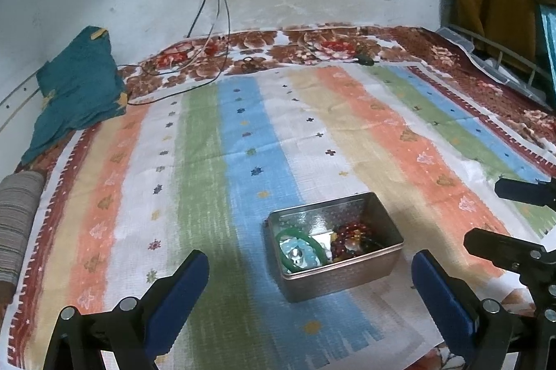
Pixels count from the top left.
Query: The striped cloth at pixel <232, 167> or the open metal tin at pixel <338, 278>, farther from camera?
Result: I'd go with the striped cloth.
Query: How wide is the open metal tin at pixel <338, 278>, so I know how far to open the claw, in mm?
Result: 114 mm or so.
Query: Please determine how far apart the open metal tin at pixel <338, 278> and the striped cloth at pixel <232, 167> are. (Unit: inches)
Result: Estimated: 11.4 in.
